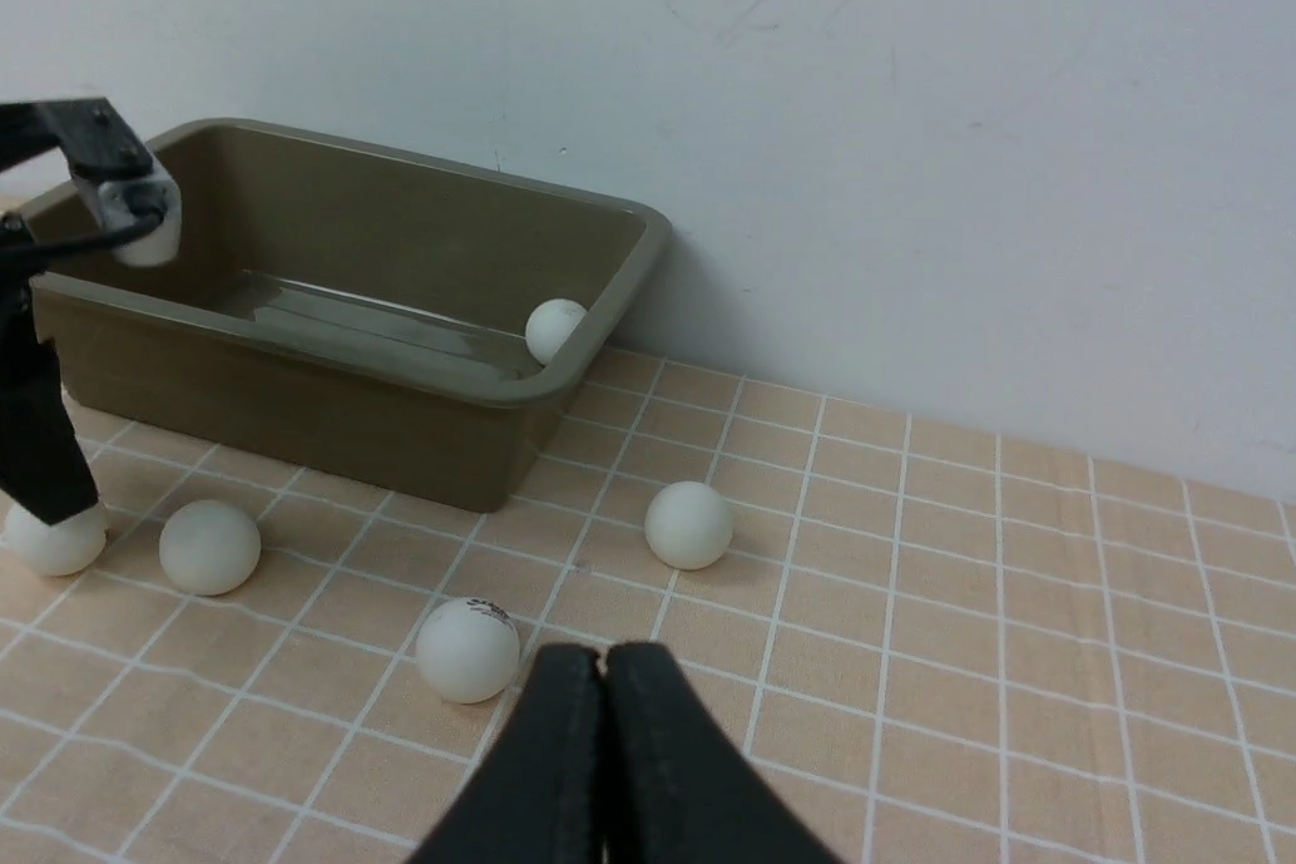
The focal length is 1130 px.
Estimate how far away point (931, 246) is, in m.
0.604
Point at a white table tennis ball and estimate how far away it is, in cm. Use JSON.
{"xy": [466, 648], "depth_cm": 42.6}
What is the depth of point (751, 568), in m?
0.530
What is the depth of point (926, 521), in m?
0.574
